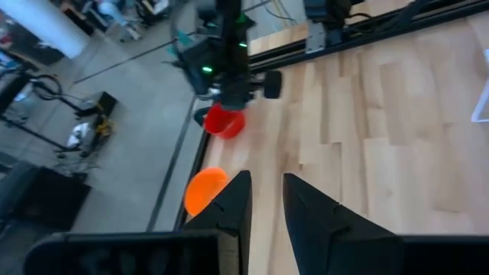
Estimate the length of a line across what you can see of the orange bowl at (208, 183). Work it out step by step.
True span ≈ 11.8 cm
Opposite edges: (185, 206), (222, 169)
Span in the image = sqrt((222 - 185)^2 + (206 - 169)^2) = 52 px
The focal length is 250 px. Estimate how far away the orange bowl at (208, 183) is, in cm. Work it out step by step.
Depth = focal length * true span / span in the image = 250 * 11.8 / 52 = 56.7 cm
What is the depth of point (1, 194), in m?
2.209
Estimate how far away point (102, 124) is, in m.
3.092
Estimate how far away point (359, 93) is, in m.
0.554
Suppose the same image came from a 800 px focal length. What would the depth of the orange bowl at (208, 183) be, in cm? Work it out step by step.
Depth = focal length * true span / span in the image = 800 * 11.8 / 52 = 181.5 cm
